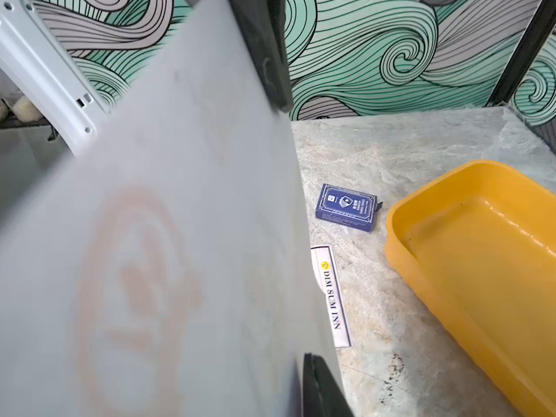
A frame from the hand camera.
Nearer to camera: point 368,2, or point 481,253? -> point 481,253
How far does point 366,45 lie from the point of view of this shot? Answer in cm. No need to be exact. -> 63 centimeters
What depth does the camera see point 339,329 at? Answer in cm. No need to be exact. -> 39 centimeters
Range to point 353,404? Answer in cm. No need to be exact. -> 34 centimeters
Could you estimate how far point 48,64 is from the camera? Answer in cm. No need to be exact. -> 28 centimeters
